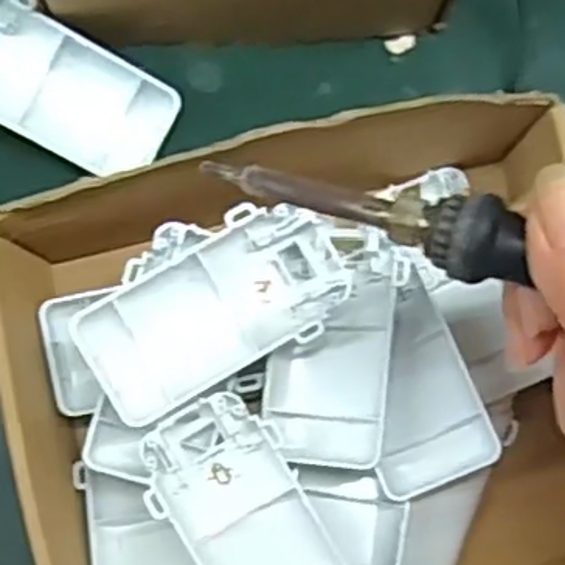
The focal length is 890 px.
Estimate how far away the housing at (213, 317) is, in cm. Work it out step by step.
Edges: (93, 377), (336, 234)
True span ≈ 10.1 cm
Apparent span = √((336 − 93)² + (377 − 234)²) = 282 px
Distance = focal length × true span / apparent span = 890 × 10.1 / 282 = 31.9 cm
